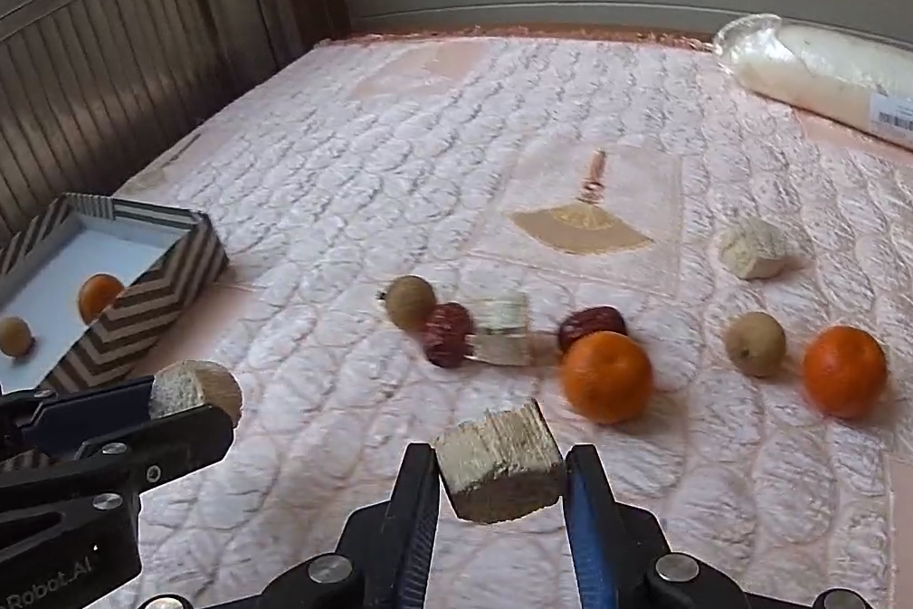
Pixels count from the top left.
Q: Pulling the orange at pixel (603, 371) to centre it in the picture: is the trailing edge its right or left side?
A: Right.
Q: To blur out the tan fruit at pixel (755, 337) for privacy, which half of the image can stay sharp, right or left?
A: Left.
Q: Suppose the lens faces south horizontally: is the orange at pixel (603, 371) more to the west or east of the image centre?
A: West.
